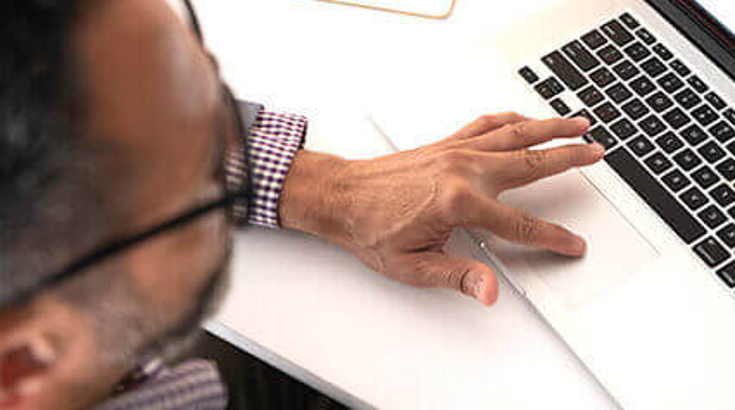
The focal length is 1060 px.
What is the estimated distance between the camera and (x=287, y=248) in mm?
945

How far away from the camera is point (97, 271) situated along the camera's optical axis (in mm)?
526

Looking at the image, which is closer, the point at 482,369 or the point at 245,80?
the point at 482,369

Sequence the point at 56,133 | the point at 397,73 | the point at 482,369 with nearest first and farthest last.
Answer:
the point at 56,133 → the point at 482,369 → the point at 397,73

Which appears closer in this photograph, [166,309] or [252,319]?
[166,309]

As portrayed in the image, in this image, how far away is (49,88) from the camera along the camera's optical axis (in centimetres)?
45

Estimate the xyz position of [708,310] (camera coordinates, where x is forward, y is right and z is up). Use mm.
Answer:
(853, 280, -87)

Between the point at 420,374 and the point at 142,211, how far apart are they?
393 mm

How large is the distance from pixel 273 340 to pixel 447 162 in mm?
209

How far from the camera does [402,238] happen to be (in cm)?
89

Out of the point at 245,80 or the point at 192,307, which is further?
the point at 245,80

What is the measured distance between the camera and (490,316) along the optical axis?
2.92 ft

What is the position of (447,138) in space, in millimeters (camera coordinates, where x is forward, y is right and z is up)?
(951, 73, 60)

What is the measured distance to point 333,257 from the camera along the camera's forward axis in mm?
937

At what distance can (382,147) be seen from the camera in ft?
3.32

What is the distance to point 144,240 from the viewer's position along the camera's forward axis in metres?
0.54

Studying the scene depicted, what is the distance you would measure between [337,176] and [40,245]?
18.4 inches

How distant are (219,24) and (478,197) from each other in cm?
38

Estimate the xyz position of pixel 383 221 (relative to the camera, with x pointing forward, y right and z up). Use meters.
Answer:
(0.89, 0.01, -0.01)

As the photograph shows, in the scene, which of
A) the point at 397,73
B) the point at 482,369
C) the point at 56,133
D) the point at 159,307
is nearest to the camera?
the point at 56,133

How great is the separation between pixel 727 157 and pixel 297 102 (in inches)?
16.2

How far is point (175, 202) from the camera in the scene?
1.80 feet

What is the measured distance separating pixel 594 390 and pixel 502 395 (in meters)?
0.07
